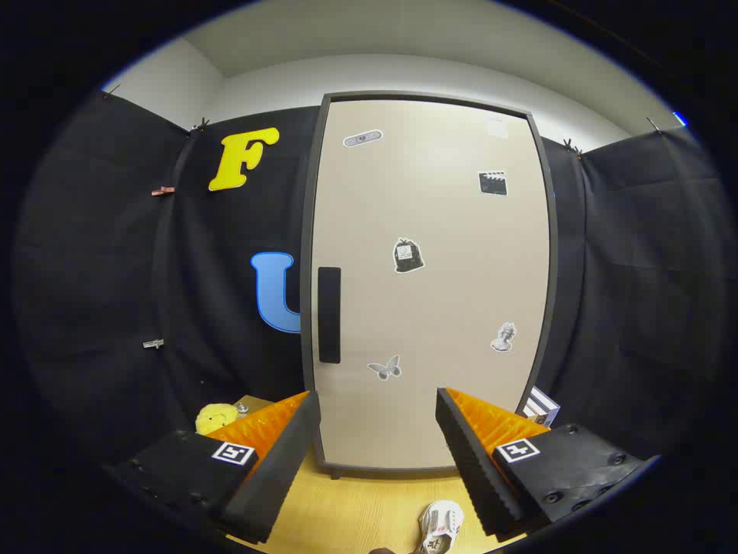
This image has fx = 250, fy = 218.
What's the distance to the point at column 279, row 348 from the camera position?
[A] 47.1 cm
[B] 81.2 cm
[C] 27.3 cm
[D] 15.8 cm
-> B
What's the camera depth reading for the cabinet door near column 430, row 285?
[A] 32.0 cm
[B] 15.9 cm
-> A
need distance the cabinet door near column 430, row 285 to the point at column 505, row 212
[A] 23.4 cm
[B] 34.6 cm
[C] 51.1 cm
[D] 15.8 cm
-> D
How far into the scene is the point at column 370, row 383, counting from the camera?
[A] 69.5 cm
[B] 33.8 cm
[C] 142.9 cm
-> B
